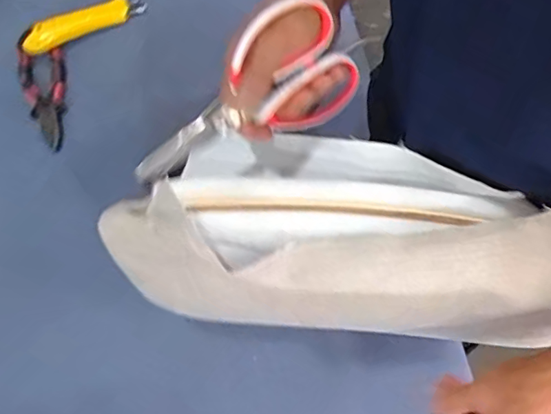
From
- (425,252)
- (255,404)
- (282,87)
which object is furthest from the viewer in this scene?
(255,404)

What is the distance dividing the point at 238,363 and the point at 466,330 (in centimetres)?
26.9

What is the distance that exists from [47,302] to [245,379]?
0.256 meters

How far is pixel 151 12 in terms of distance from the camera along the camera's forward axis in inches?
28.11

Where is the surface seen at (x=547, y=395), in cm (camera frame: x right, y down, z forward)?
(21.0, 14.6, 35.6)

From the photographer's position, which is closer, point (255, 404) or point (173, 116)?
point (255, 404)

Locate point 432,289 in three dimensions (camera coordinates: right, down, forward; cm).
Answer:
(12.3, 6.4, 37.5)

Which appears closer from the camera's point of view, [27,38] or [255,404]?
[255,404]

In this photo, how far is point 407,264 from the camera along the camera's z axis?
14.23 inches

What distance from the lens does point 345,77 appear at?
412mm

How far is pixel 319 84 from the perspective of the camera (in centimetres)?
40.6

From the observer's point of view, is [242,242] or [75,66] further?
[75,66]

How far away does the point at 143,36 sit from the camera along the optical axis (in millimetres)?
706

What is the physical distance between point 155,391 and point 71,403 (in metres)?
0.095

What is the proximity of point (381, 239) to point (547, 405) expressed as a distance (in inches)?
7.24

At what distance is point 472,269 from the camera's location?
35.9 cm

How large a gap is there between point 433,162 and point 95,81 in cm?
47.2

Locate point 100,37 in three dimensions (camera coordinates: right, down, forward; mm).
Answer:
(-219, -222, 711)

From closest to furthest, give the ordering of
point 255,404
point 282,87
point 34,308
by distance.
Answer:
point 282,87 → point 255,404 → point 34,308

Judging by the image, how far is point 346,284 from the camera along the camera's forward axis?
1.239 feet

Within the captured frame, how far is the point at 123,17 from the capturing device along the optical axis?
715 millimetres

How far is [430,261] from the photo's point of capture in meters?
0.358

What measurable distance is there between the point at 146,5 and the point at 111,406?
50.4cm
